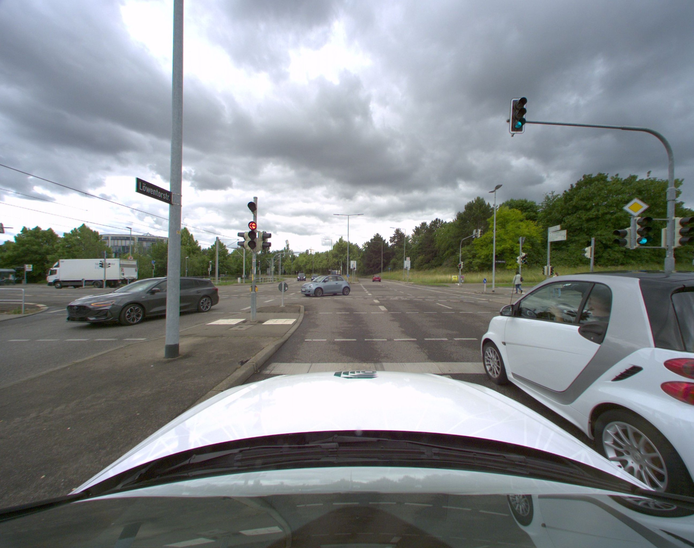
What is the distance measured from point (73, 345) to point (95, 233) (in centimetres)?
6912

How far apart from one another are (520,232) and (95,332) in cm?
5124

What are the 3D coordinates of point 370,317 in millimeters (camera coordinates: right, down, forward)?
(664, 1549, 9077)

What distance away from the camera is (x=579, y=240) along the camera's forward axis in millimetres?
43302

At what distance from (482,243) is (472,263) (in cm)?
427

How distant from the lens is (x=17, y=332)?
7.22 meters

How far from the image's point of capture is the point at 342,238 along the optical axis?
63.9 m

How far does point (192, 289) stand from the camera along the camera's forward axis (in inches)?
396

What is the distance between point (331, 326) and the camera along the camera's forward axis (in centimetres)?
754

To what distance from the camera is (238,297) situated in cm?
1721

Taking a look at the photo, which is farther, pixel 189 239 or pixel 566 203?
pixel 189 239

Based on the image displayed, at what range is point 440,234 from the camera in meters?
60.2

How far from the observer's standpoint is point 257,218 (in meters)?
8.21

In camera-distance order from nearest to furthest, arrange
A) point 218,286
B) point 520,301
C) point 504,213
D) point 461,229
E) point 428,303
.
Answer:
point 520,301
point 218,286
point 428,303
point 504,213
point 461,229

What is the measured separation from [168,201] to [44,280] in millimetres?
79126

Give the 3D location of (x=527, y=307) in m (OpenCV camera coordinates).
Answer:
(2.12, 0.42, 3.14)

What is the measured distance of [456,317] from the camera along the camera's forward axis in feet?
29.5

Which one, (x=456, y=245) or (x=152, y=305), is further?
(x=456, y=245)

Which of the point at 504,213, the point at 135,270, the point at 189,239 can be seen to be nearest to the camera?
the point at 135,270

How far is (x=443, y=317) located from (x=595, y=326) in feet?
22.6

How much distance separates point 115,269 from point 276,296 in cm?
2755

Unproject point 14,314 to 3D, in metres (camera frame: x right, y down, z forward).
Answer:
(-13.75, 1.68, 10.58)

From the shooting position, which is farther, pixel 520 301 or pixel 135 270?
pixel 135 270
